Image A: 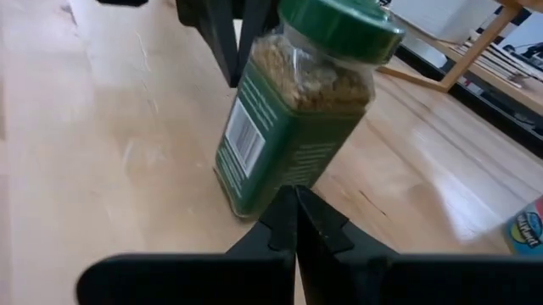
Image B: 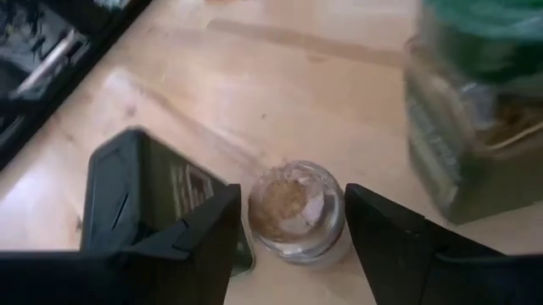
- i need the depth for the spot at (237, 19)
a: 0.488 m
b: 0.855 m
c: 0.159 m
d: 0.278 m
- d
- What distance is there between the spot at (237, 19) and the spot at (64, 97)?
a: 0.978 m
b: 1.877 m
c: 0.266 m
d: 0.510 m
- c
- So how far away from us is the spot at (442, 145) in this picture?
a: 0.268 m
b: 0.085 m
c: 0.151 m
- b
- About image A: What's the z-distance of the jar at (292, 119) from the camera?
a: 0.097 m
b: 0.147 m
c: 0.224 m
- a
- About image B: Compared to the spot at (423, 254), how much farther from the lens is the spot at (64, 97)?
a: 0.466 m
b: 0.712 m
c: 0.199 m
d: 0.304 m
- d
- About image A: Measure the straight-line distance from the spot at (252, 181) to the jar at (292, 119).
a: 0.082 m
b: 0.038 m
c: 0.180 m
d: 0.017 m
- b
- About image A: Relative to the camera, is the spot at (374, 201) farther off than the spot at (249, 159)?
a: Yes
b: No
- a
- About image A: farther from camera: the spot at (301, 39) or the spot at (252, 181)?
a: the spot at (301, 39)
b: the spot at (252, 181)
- b
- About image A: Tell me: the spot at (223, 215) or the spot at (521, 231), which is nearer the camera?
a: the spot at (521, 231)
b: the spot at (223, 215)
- b
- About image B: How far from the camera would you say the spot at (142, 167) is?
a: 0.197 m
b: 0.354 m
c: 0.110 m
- c
